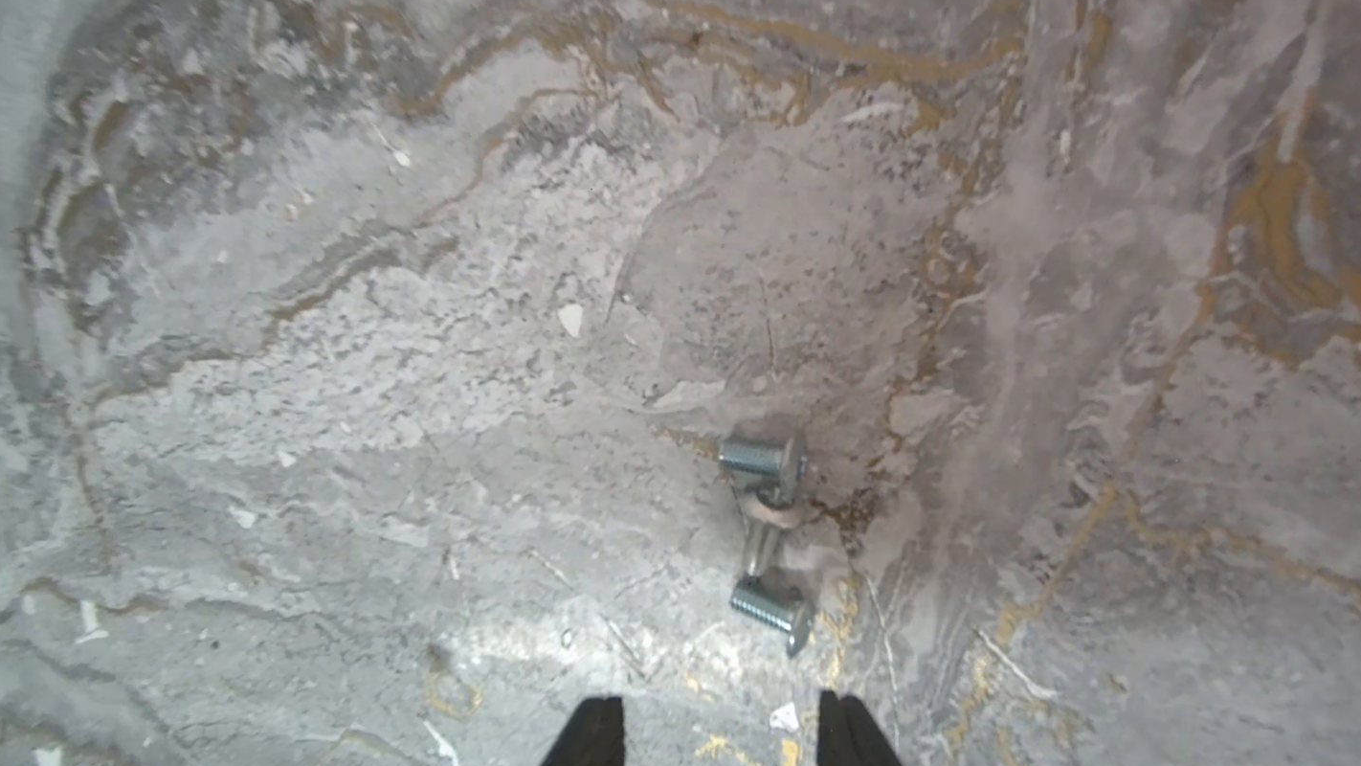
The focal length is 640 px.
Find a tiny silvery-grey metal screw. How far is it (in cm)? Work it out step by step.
Position in the image: (785, 608)
Edge pixels: (742, 578), (808, 635)
Size in pixels = √((808 - 742)² + (635 - 578)²) = 87 px
Physical size ≈ 1.7 cm
Distance = focal length · physical size / size in pixels = 640 · 1.7 / 87 = 12.5 cm
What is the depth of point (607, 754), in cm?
8.4
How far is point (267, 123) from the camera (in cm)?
13.6
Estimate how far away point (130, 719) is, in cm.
16.6
